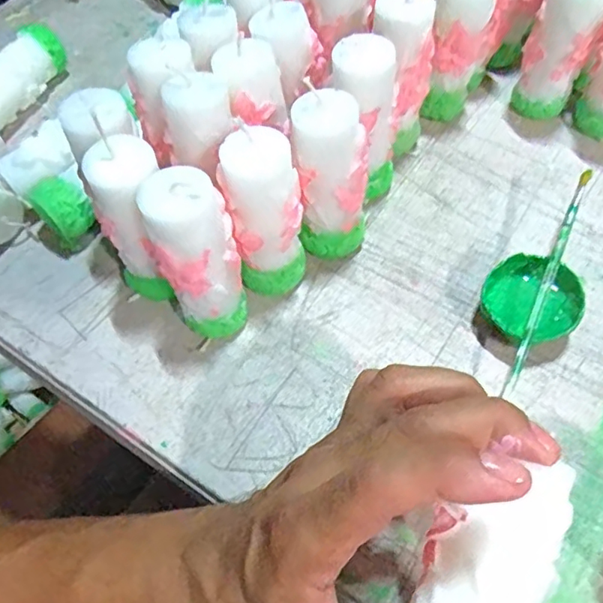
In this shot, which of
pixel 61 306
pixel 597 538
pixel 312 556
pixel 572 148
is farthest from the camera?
pixel 572 148

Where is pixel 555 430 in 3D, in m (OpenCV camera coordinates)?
(0.138, 0.070, 0.304)

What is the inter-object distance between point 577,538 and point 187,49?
1.119 ft

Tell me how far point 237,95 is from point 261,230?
8.0 centimetres

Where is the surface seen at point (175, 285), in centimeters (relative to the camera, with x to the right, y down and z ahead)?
(-6.8, -0.9, 30.4)

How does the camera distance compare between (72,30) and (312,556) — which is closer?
(312,556)

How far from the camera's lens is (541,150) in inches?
16.41

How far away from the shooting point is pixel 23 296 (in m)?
0.373

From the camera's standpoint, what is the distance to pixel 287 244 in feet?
1.064

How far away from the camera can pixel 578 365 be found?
32.3 cm

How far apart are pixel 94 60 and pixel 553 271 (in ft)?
1.417

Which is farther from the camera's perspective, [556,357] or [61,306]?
[61,306]

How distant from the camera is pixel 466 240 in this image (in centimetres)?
37.5

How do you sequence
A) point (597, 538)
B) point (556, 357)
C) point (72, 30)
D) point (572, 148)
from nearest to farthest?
point (597, 538), point (556, 357), point (572, 148), point (72, 30)

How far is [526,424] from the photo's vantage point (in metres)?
0.192

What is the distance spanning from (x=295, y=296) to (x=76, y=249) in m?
0.157

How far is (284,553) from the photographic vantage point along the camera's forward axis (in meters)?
0.192

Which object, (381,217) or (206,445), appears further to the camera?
(381,217)

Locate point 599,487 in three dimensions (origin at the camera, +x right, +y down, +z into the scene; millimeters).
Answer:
(152, 95, 286)

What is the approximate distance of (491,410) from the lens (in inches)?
7.64

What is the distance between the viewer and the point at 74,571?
0.270 meters

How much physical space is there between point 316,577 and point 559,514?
0.088 metres

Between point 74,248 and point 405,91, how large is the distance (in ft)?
0.813
